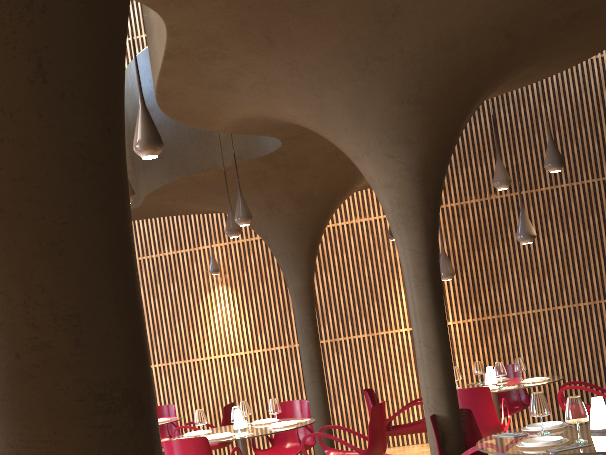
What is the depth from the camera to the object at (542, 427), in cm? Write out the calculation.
Opposite edges: (522, 428), (566, 424)
Physical span across the view ≈ 32.4 cm
Apparent span = sqrt((566 - 522)^2 + (428 - 424)^2) = 44 px
Focal length ≈ 890 px
Depth = focal length * physical span / apparent span = 890 * 32.4 / 44 = 655.4 cm
